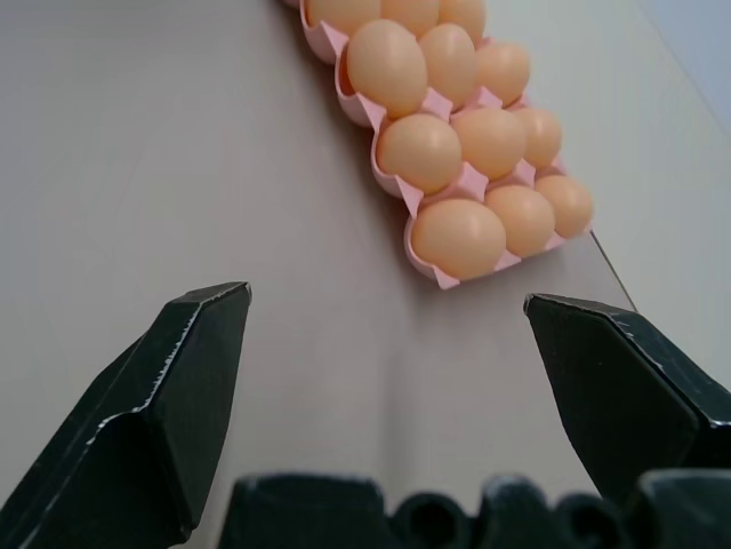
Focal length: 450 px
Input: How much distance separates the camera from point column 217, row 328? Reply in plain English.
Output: About 0.079 m from the camera.
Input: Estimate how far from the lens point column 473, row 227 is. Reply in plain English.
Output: Somewhere near 0.206 m.
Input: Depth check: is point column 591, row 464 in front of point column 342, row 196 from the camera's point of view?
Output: yes
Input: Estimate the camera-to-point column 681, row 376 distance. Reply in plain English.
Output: I'd estimate 0.061 m.
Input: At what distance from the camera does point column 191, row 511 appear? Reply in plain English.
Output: Around 0.065 m.
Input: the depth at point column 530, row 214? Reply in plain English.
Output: It's about 0.229 m away.
